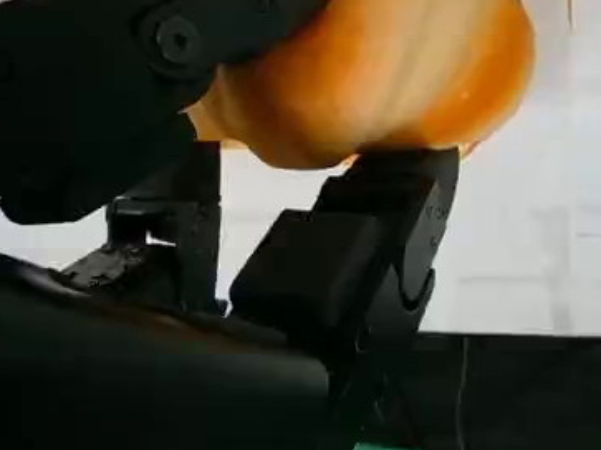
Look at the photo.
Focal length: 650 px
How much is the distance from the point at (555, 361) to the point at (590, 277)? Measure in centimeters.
43 centimeters
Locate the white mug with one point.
Not in the image
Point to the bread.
(388, 47)
